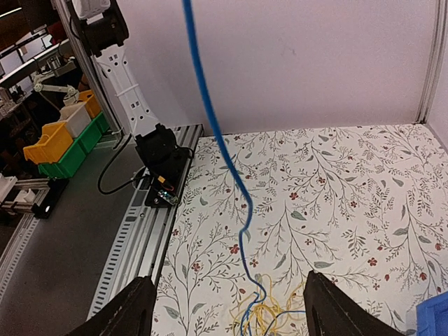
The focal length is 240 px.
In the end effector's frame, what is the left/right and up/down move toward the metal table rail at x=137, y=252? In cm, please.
17.8 cm to the left, then 25.8 cm down
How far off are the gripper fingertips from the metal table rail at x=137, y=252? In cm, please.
41.1 cm
